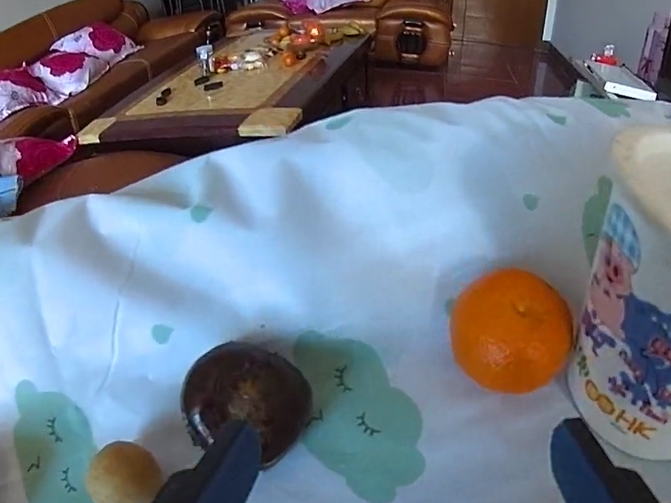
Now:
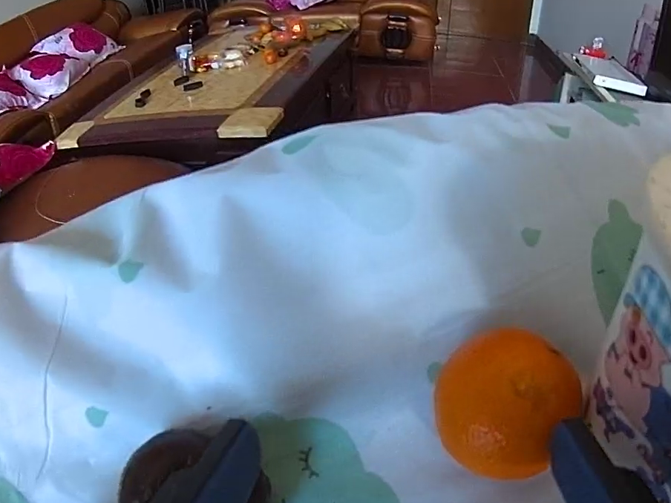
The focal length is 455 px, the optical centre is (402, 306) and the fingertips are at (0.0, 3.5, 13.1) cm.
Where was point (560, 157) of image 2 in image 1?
[557, 140]
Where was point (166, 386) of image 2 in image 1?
[227, 307]
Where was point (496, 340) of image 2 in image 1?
[502, 273]
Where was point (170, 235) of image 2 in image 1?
[235, 188]
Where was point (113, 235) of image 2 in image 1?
[183, 187]
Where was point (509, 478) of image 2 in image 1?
[514, 393]
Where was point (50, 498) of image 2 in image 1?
[107, 411]
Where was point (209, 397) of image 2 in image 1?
[263, 316]
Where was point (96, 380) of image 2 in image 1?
[165, 303]
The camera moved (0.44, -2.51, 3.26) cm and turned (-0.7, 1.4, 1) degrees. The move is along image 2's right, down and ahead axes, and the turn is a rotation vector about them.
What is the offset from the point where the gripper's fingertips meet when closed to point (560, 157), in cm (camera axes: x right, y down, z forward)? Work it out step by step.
In image 1: (557, 140)
Lens distortion: too large to triangulate
Depth by eye ≈ 18.2 cm
Right of the camera ≈ 6.9 cm
Down from the camera ≈ -6.5 cm
From the fingertips = (right, down, depth) - fingertips = (6.9, -6.5, 18.2) - (0.0, 3.5, 13.1) = (6.9, -10.0, 5.1) cm
Would closing now pinch that exact spot? no
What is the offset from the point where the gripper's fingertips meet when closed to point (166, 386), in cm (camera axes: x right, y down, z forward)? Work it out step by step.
In image 1: (227, 307)
Lens distortion: too large to triangulate
Depth by eye ≈ 12.8 cm
Right of the camera ≈ -7.4 cm
Down from the camera ≈ 2.5 cm
From the fingertips = (right, down, depth) - fingertips = (-7.4, 2.5, 12.8) - (0.0, 3.5, 13.1) = (-7.4, -1.0, -0.3) cm
Would closing now pinch that exact spot? no
